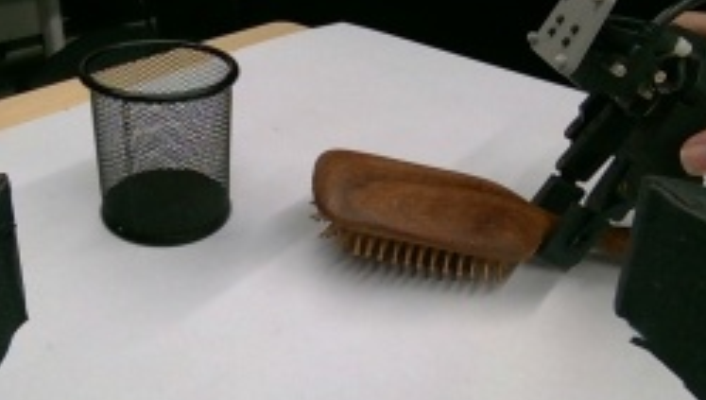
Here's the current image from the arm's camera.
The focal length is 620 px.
Q1. I need the actual distance from pixel 412,279 to pixel 616,268, not the on-screen one. Roughly is fine. Reply in plain English.
A1. ~13 centimeters

Q2. I'd like the distance from the camera to pixel 616,268. Roughly is fine. Reply in plain English.
A2. 40 centimeters, roughly.

Q3. Which is at less depth: pixel 7,86 or pixel 565,66? Reply in plain English.
A3. That's pixel 565,66.

Q4. How far away from the viewer does pixel 628,177 sit? Roughly is fine. Reply in plain English.
A4. Maybe 33 centimeters.

Q5. Range to pixel 83,336? Roughly is fine. Reply in plain English.
A5. I'd estimate 29 centimeters.

Q6. Depth difference? pixel 43,114 vs. pixel 412,279. Roughly is fine. Reply in plain English.
A6. Approximately 15 centimeters.

